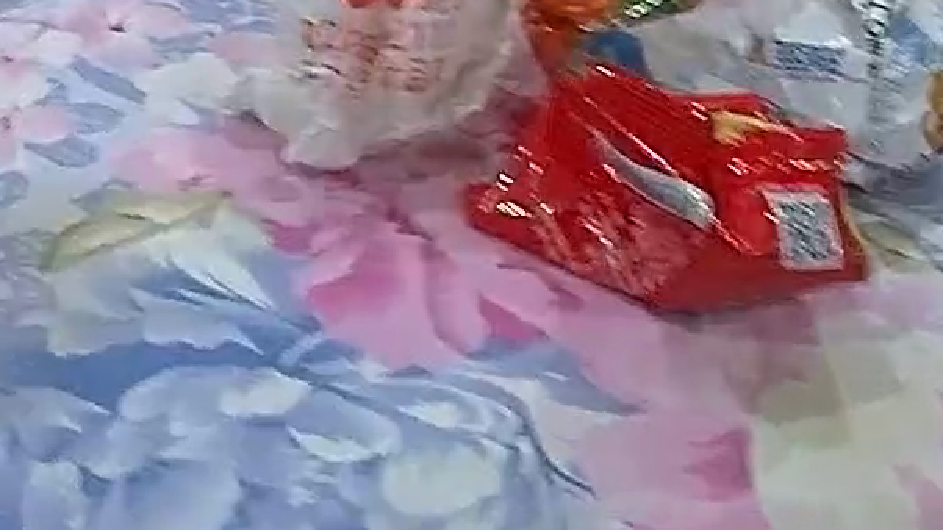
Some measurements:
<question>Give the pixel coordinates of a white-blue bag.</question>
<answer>865,55</answer>
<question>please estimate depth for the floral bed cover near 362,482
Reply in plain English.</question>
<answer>The picture puts the floral bed cover near 362,482 at a depth of 18.0 centimetres.</answer>
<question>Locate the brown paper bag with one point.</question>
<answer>No brown paper bag in view, so I can't say.</answer>
